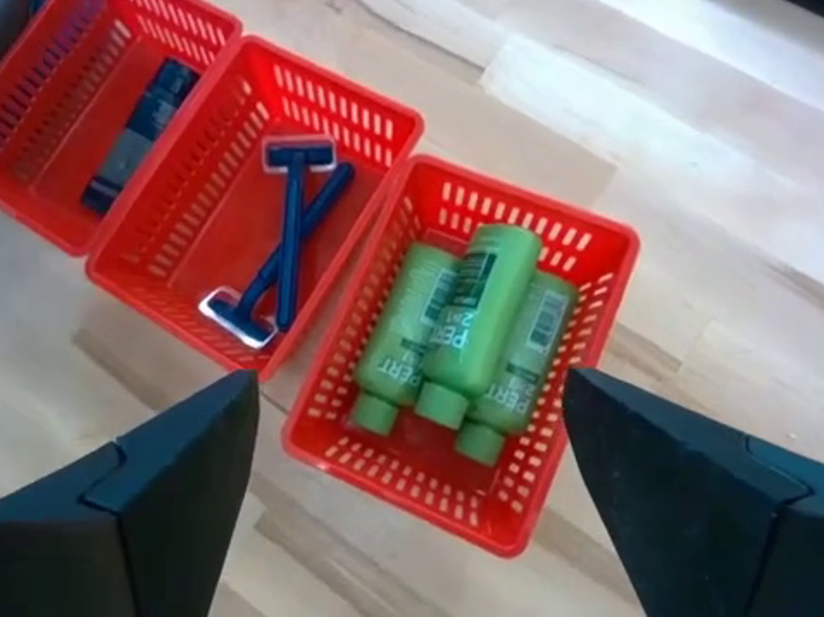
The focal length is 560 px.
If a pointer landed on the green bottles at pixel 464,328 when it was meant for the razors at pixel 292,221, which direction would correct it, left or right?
Left.

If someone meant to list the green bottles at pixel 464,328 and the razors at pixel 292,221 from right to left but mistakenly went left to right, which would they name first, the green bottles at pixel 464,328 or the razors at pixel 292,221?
The razors.

